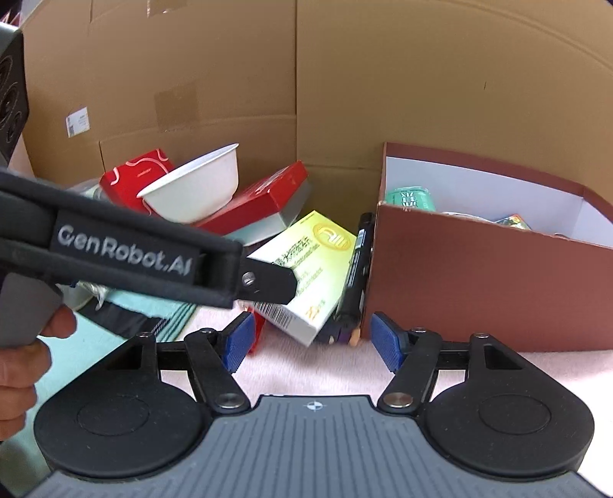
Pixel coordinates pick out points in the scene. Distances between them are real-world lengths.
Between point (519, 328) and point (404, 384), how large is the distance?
0.163 m

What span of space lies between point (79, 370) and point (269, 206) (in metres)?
0.221

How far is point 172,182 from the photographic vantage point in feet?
0.754

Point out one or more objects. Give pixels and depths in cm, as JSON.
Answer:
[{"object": "brown open box", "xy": [479, 284], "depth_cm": 15.1}, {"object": "black marker", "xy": [358, 264], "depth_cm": 20.2}, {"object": "white bowl", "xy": [195, 188], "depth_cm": 24.1}, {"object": "yellow-green carton", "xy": [310, 268], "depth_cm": 20.7}, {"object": "large cardboard wall", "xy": [422, 96], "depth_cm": 26.1}]

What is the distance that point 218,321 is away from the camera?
227 millimetres

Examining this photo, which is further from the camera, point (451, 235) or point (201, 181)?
point (201, 181)

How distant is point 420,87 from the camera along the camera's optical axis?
0.256 meters

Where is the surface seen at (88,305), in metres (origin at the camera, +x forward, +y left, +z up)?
(0.239, 0.239, -0.062)

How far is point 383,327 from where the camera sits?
4.42 inches

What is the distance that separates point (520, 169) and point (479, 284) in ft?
0.711

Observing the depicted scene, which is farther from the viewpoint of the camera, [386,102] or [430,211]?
[386,102]

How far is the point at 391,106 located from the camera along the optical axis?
0.904 ft

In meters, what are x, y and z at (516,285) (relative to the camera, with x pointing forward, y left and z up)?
(0.143, -0.128, -0.023)

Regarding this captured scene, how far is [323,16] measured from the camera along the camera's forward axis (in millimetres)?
237

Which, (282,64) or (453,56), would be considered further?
(282,64)

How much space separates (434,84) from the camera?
25.0 cm

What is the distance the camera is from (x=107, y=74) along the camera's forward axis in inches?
11.88

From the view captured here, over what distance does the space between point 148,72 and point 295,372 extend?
0.410 metres
